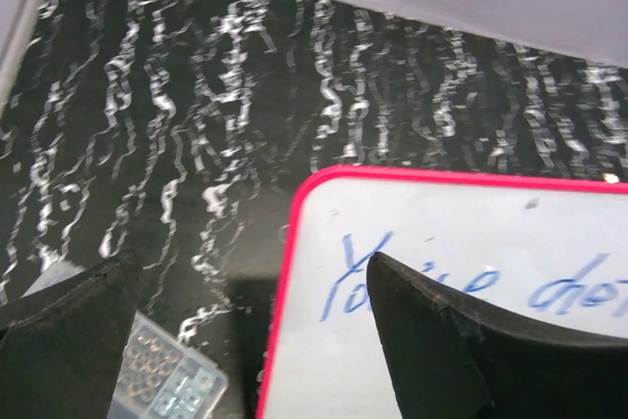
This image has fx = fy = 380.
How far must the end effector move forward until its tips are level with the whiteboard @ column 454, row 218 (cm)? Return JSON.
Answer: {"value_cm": 5.7}
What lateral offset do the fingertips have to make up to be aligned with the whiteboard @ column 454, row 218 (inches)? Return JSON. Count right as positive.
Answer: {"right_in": 4.6}
